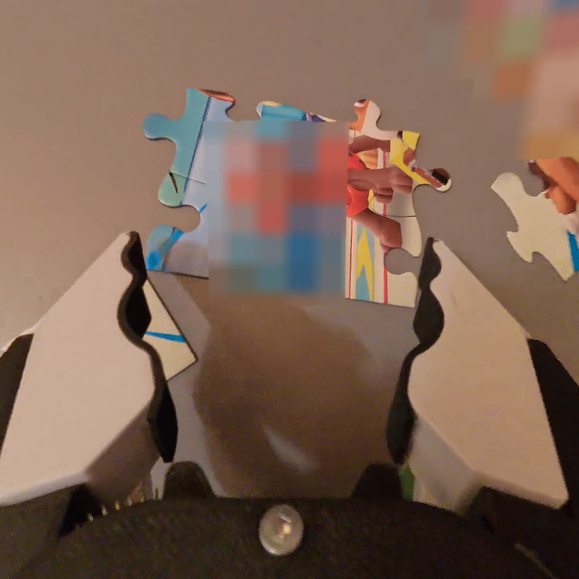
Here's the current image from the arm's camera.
What's the camera's distance to point (385, 198)? No need to be exact. Approximately 18 cm.
please estimate depth for point (263, 325)
No need to be exact. Approximately 16 cm.
Identify whichever of point (132, 275) and point (424, 107) lies farther from the camera. Point (424, 107).
Point (74, 6) or point (481, 466): which one is nearer the camera? Point (481, 466).
I'd like the distance from the camera to point (396, 5). No need to be exact. Approximately 20 cm.
